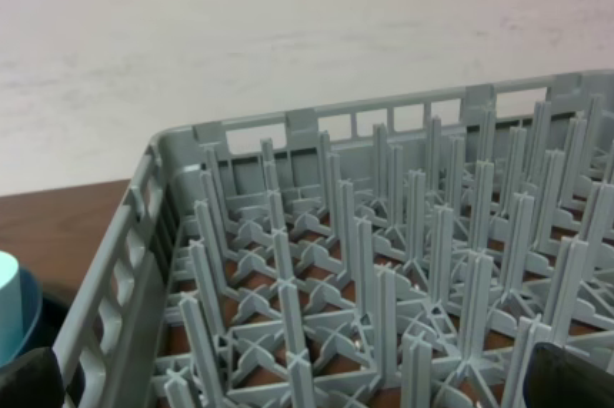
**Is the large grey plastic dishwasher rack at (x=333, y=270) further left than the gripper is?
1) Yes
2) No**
2

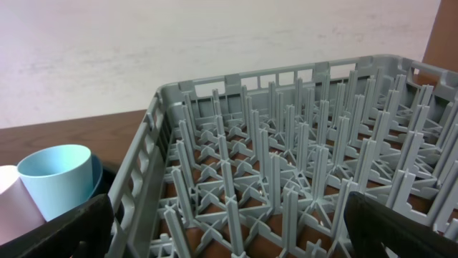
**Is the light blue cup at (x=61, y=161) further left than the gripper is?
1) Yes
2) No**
1

